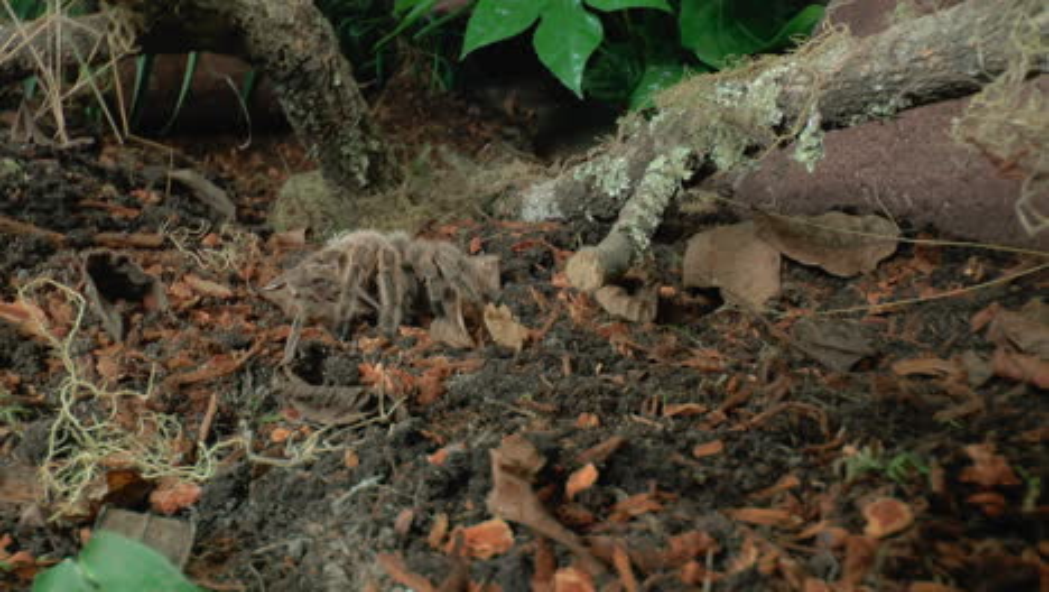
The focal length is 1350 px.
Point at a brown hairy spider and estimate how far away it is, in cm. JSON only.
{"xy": [382, 283], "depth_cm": 68.0}
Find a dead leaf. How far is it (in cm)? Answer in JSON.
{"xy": [830, 241], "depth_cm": 69.4}
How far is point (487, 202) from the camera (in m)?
0.859
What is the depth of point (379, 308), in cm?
67.1
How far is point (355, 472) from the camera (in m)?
0.543
